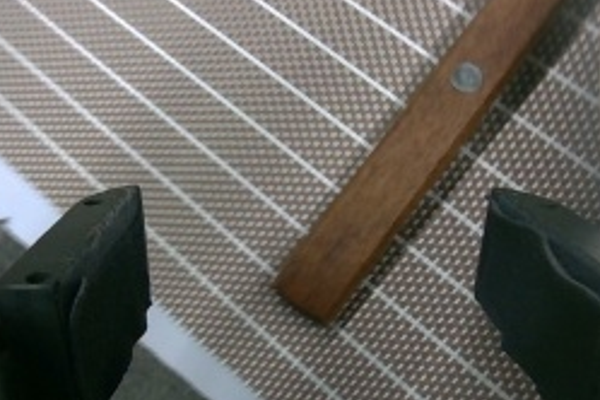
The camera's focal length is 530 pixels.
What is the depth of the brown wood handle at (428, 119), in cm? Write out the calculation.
Actual size ≈ 1.5 cm
Opposite edges: (408, 104), (462, 144)
Size in pixels = √((462 - 408)² + (144 - 104)²) = 67 px
Depth = focal length · actual size / size in pixels = 530 · 1.5 / 67 = 11.9 cm
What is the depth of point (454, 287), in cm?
11.9
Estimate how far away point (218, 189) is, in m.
0.133
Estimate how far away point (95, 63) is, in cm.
14.2
